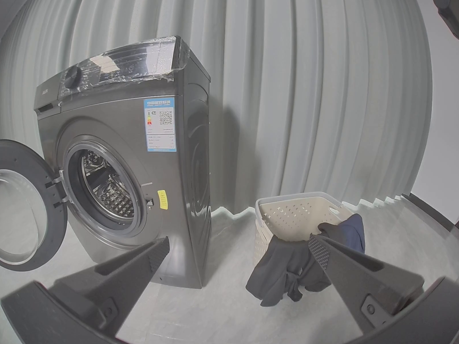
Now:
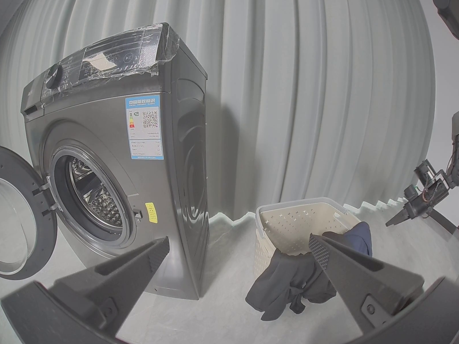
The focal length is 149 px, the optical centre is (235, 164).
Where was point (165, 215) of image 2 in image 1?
[175, 201]
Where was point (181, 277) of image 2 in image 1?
[185, 267]
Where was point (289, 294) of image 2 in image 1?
[286, 279]
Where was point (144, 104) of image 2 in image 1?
[160, 105]
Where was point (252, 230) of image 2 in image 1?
[253, 224]
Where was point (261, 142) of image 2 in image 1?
[261, 140]
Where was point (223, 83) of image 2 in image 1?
[225, 85]
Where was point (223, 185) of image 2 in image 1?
[225, 182]
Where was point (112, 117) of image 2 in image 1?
[131, 115]
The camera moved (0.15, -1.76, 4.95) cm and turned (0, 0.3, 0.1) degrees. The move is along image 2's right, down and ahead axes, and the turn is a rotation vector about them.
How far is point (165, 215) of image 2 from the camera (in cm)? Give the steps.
Match in image 1: (175, 201)
Lens distortion: too large to triangulate
Depth by eye ≈ 28.8 cm
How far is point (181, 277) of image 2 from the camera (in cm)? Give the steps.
Match in image 1: (185, 267)
Lens distortion: too large to triangulate
Depth by eye ≈ 37.8 cm
